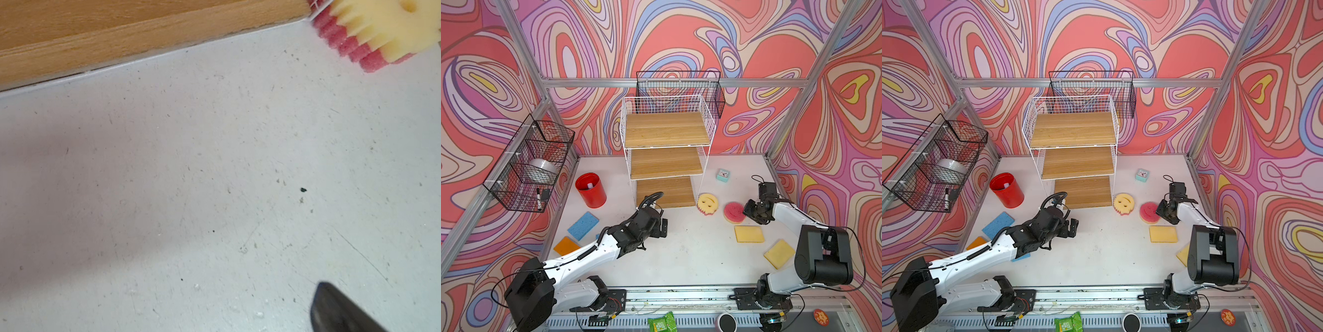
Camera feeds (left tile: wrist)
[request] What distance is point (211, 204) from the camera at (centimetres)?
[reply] Estimated at 23.3 cm.
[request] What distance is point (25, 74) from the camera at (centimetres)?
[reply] Estimated at 18.6 cm.
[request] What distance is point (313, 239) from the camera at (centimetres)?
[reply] Estimated at 25.7 cm.
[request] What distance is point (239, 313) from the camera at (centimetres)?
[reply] Estimated at 22.9 cm.
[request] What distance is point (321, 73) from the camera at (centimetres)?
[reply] Estimated at 28.8 cm.
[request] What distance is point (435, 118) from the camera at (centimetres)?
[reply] Estimated at 32.4 cm.
